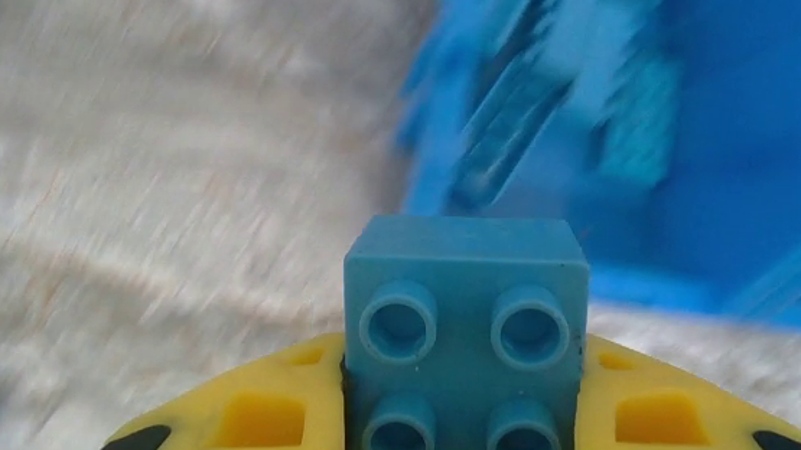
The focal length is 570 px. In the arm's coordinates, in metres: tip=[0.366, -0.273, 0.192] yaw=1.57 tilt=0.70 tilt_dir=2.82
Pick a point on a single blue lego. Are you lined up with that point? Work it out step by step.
Single blue lego: pixel (465, 318)
Where the gripper would land if lowered straight down: (458, 372)
Error right in the image ≈ -0.005 m
Error up in the image ≈ 0.010 m
Image right, in the arm's axes = (cos(yaw), sin(yaw)) = (cos(1.57), sin(1.57)) = (0.001, 1.000)
Image up, in the arm's axes = (-sin(yaw), cos(yaw)) = (-1.000, 0.001)
Move = error right × image right + error up × image up = -0.005 × (0.001, 1.000) + 0.010 × (-1.000, 0.001) = (-0.010, -0.005) m
New position = tip + move = (0.366, -0.273) + (-0.010, -0.005) = (0.356, -0.278) m
Length of the move = √((-0.010)² + (-0.005)²) = 0.011 m
Lined up (within 0.02 m)? 0.011 < 0.02, so yes
